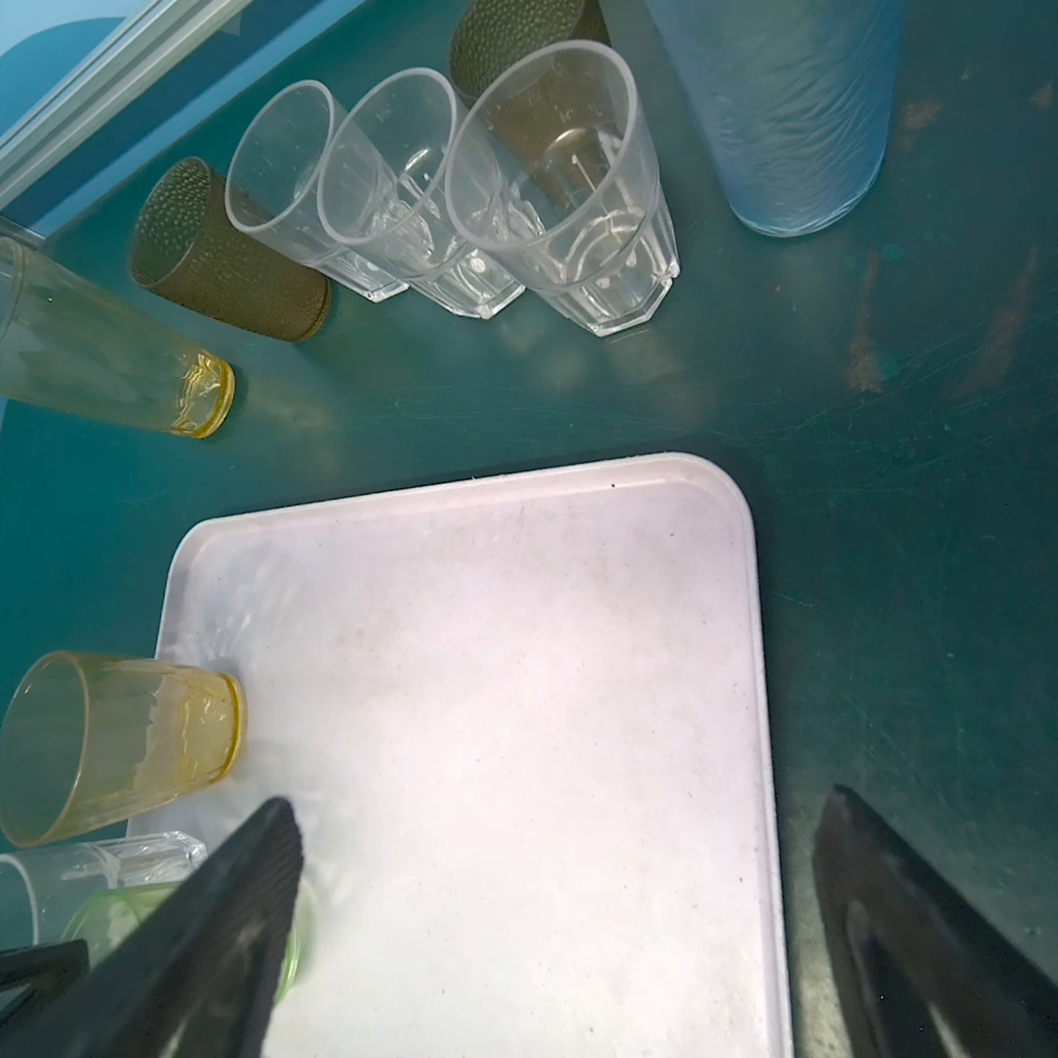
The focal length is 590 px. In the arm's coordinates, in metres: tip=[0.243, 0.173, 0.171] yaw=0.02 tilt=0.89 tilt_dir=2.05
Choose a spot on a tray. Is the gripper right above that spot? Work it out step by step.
Tray: pixel (488, 648)
Spot straight below the gripper: (737, 741)
Error right in the image ≈ -0.113 m
Error up in the image ≈ 0.036 m
Image right, in the arm's axes = (cos(yaw), sin(yaw)) = (cos(0.02), sin(0.02)) = (1.000, 0.020)
Image up, in the arm's axes = (-sin(yaw), cos(yaw)) = (-0.020, 1.000)
Move = error right · image right + error up · image up = -0.113 · (1.000, 0.020) + 0.036 · (-0.020, 1.000) = (-0.114, 0.034) m
Target = tip + move = (0.243, 0.173) + (-0.114, 0.034) = (0.129, 0.207) m
Length of the move = √((-0.114)² + 0.034²) = 0.119 m
Lined up (within 0.02 m)? 0.119 ≥ 0.02, so no
